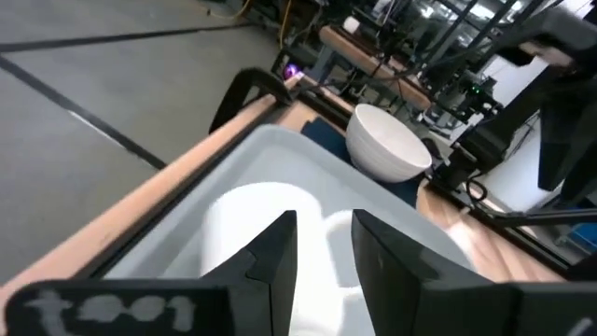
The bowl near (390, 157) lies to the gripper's right.
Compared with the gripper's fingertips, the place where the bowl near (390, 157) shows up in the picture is higher.
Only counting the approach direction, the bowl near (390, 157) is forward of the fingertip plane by 32cm.
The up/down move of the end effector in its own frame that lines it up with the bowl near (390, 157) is 7cm down.
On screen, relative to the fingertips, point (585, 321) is lower.
